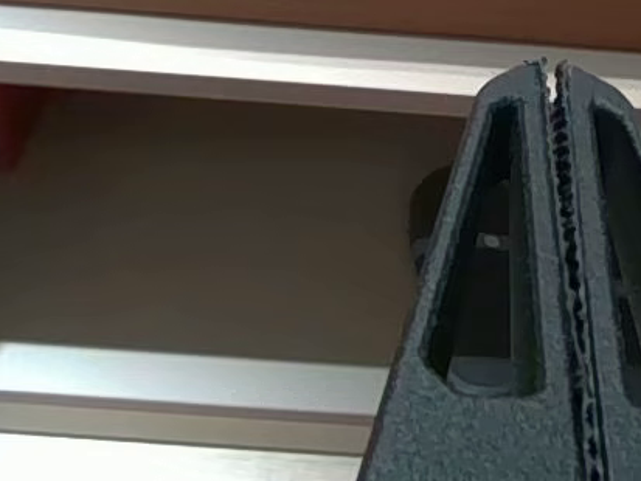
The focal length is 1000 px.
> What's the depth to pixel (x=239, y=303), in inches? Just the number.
37.2
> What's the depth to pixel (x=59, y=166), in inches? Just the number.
41.8
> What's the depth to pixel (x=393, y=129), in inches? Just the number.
42.6
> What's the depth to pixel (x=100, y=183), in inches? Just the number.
41.2
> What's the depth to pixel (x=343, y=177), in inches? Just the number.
41.0
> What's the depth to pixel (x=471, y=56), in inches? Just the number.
24.7
